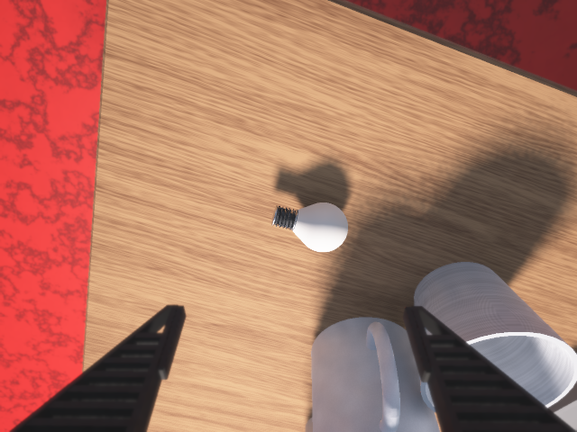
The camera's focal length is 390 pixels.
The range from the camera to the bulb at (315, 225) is 23 cm.
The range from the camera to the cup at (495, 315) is 22 cm.
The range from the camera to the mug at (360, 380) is 27 cm.
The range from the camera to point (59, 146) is 103 cm.
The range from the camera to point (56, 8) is 85 cm.
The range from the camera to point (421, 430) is 24 cm.
